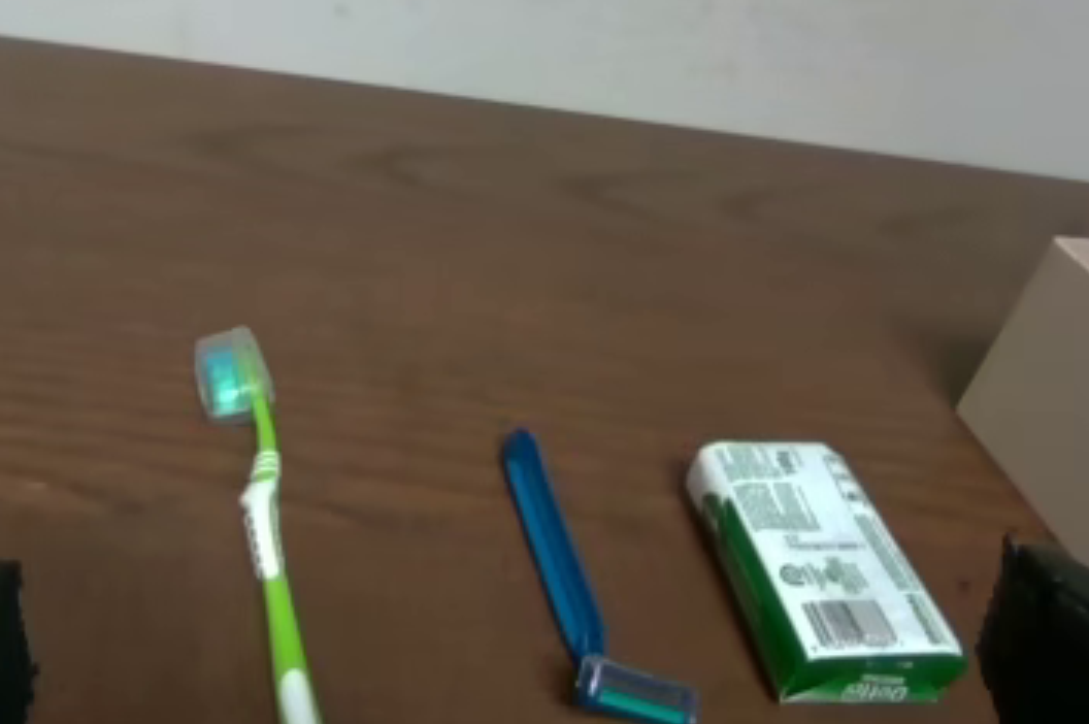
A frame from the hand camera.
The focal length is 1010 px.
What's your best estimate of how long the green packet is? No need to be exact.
Roughly 9 centimeters at its longest.
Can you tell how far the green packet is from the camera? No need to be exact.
Approximately 30 centimeters.
